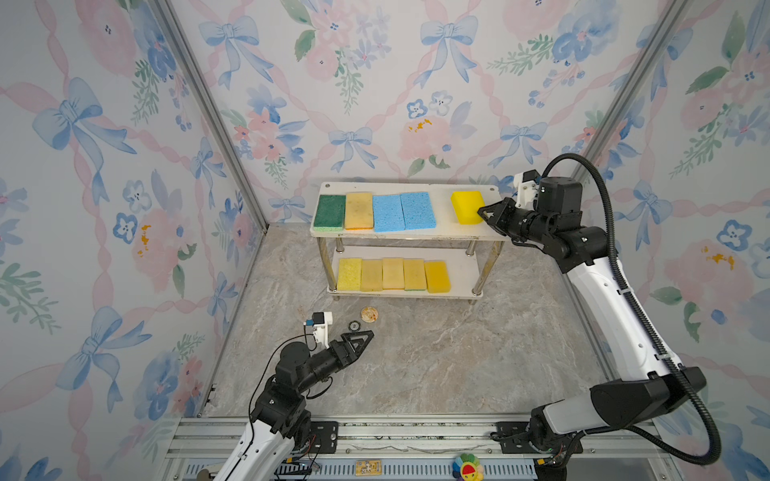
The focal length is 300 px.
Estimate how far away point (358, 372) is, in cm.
86.3
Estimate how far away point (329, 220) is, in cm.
72.9
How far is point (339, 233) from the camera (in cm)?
73.1
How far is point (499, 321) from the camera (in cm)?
97.0
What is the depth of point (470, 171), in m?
1.073
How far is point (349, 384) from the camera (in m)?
0.843
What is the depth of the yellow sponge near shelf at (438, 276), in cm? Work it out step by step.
Opposite edges: (438, 259), (438, 293)
True size ~ 11.6 cm
Size in pixels = 293 - 259 = 34 px
Distance from the camera = focal length * true size / size in pixels = 300 * 11.6 / 34 = 102.4 cm
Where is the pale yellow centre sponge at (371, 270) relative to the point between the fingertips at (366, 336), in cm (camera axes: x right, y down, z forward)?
-0.1, -15.5, 23.7
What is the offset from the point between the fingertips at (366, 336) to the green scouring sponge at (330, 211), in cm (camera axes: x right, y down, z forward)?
-9.0, -31.5, -0.6
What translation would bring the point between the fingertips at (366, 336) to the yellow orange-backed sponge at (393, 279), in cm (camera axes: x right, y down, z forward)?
6.9, -12.8, 20.9
